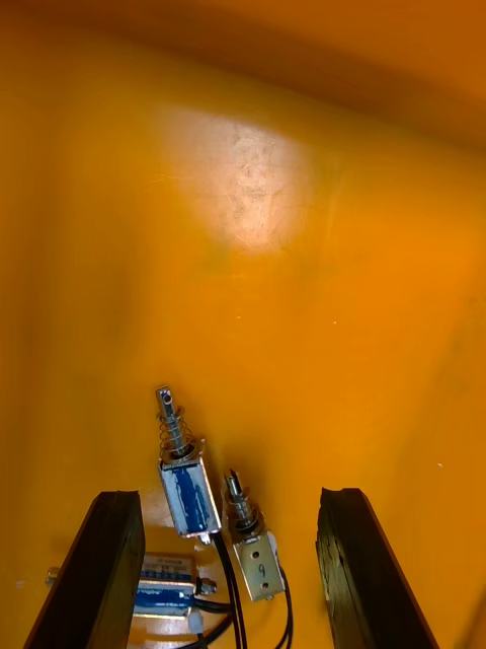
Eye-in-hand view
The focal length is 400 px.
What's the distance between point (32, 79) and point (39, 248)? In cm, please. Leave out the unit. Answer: 4.5
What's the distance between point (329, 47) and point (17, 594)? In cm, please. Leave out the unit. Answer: 21.4
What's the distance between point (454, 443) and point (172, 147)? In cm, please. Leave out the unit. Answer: 15.8
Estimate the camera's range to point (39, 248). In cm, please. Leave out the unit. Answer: 11.6
